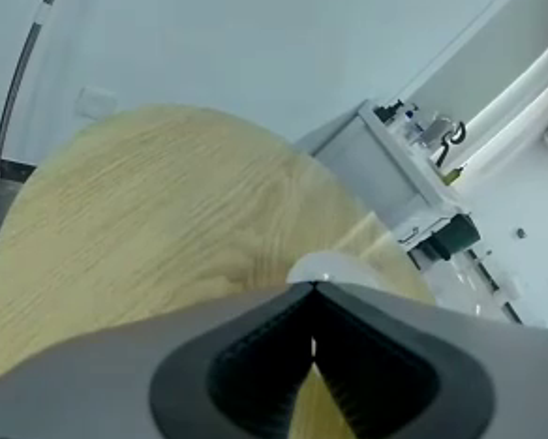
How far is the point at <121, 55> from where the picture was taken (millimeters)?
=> 547 millimeters
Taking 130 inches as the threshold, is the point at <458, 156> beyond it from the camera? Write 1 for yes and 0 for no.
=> 0
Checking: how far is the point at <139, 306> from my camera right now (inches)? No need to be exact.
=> 8 inches
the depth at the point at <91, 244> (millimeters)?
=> 200 millimeters
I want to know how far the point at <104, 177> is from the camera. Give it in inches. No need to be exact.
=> 9 inches
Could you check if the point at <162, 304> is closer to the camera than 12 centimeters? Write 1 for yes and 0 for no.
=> 0
